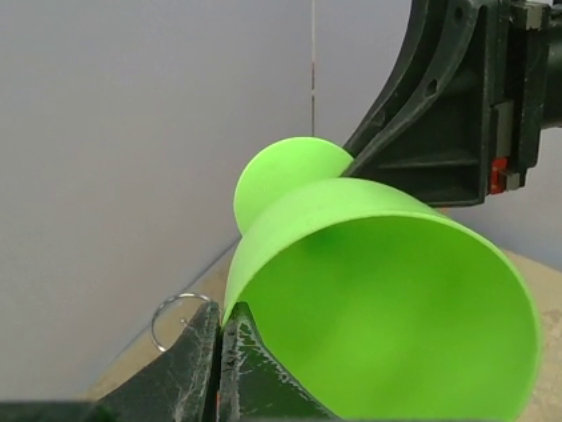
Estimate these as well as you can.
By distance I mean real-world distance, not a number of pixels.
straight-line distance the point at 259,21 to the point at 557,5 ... 579 mm.
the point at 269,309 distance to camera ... 189 mm.
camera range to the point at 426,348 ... 172 mm.
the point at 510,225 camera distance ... 908 mm.
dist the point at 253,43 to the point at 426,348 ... 704 mm.
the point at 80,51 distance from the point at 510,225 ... 735 mm.
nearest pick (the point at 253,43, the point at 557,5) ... The point at 557,5.
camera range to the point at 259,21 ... 793 mm.
